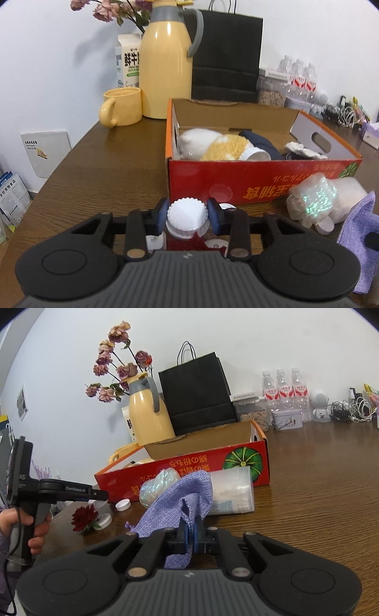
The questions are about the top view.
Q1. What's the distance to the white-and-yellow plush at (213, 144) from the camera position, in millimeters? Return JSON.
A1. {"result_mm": 231}

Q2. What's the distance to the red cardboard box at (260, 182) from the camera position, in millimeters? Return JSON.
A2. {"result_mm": 186}

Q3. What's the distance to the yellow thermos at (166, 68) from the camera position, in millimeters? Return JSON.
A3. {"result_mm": 372}

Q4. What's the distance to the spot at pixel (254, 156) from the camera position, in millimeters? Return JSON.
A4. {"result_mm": 196}

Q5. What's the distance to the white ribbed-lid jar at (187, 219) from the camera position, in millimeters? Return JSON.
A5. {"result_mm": 125}

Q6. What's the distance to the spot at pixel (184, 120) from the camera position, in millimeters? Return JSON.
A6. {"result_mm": 378}

